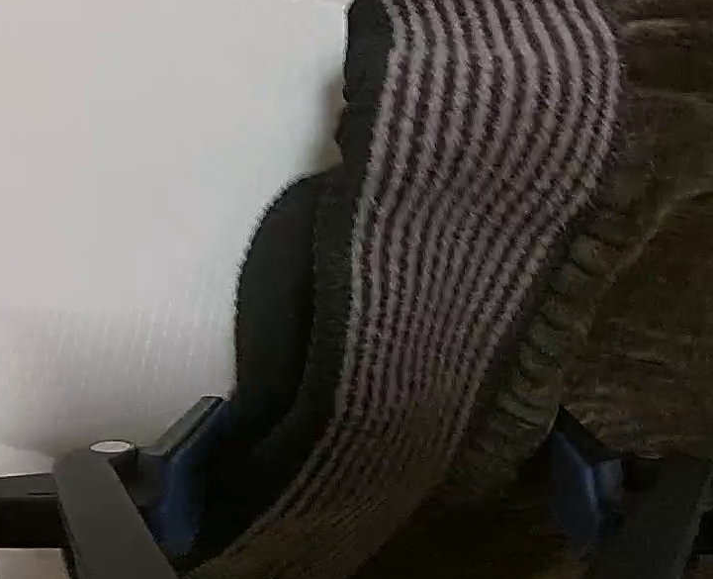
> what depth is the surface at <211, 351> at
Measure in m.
approx. 0.202 m
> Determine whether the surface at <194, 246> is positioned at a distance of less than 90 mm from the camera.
no
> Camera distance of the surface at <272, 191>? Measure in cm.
approx. 21.1 cm
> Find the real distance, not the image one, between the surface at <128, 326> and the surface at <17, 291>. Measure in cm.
approx. 3.5 cm
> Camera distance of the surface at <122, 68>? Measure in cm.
approx. 21.0 cm
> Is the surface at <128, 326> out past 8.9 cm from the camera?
yes
